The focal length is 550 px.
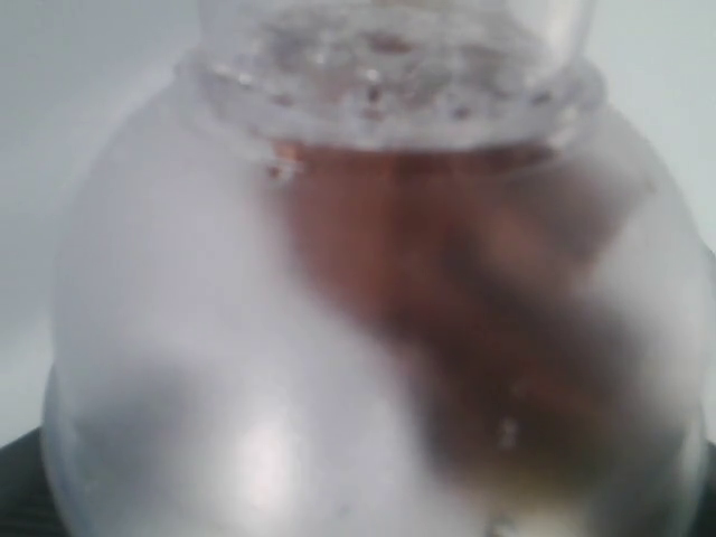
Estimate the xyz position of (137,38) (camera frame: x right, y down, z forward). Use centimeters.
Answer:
(-12.5, -11.7, 31.7)

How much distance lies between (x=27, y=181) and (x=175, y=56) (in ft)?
0.359

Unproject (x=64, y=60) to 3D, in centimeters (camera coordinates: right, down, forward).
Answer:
(-16.1, -10.1, 30.7)

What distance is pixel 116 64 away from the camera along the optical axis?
31.6cm

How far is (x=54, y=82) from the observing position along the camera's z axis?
1.009 ft

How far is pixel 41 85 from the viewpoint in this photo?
30.6 cm

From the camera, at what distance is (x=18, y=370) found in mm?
337

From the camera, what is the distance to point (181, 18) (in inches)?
12.80

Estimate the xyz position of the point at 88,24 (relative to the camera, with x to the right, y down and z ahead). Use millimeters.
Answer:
(-148, -121, 308)

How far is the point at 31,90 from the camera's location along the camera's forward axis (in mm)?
305

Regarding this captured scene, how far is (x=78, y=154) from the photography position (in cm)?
32.0

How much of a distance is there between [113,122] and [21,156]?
52mm

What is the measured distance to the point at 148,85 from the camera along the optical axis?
32.4 centimetres

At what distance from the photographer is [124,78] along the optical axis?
1.046 feet
